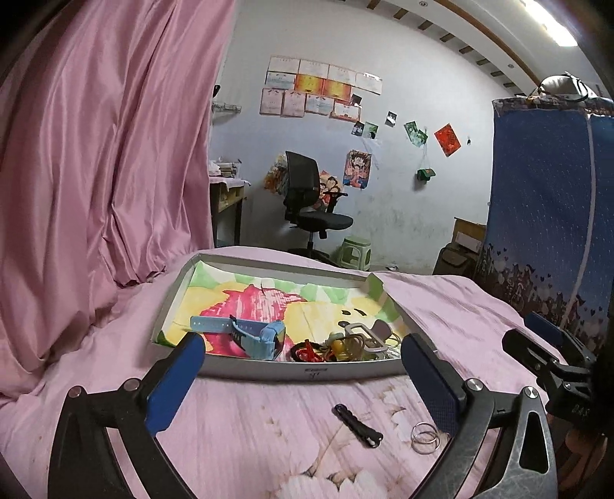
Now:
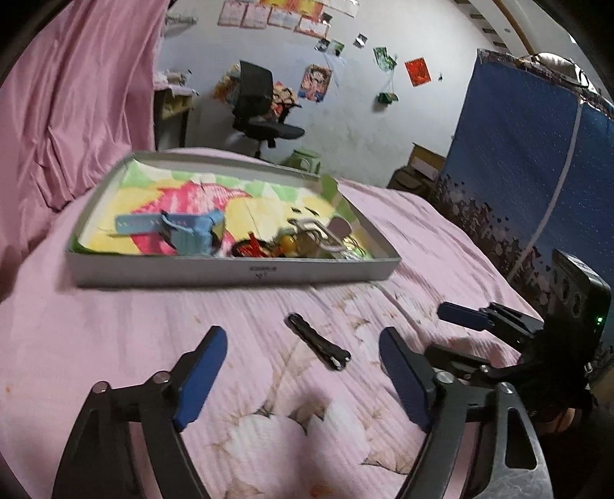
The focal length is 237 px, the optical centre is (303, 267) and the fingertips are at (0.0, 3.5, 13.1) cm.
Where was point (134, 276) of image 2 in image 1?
[210, 370]
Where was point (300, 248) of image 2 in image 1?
[348, 349]
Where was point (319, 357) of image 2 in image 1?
[358, 437]
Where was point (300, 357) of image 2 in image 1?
[341, 437]
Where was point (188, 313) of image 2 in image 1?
[255, 401]
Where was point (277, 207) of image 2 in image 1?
[329, 311]
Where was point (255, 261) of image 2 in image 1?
[310, 364]
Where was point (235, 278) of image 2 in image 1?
[293, 376]
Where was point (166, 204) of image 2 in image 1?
[232, 307]
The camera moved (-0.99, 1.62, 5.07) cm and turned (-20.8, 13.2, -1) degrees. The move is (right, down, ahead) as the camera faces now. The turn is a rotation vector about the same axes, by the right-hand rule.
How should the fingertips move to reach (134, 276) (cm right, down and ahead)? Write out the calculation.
Same point in image 1: (210, 370)
Lens distortion: too large to triangulate
Estimated depth: about 14.2 cm
Right of the camera: about -12.4 cm
Down from the camera: about 0.7 cm
Offset = (right, down, depth) - fingertips = (-12.4, 0.7, 14.2) - (0.0, 3.5, 13.1) = (-12.4, -2.8, 1.1) cm
Would closing now pinch that exact spot? no
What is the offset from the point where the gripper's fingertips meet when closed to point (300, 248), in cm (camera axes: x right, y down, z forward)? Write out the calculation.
Same point in image 1: (348, 349)
Lens distortion: too large to triangulate
Estimated depth: about 24.1 cm
Right of the camera = (x - centre x) * depth / focal length = (300 - 303) * 24.1 / 237 = -0.3 cm
Down from the camera = (y - centre y) * depth / focal length = (248 - 267) * 24.1 / 237 = -1.9 cm
Offset = (right, down, depth) - fingertips = (-0.3, -1.9, 24.1) - (0.0, 3.5, 13.1) = (-0.3, -5.4, 11.0) cm
Would closing now pinch that exact spot? no
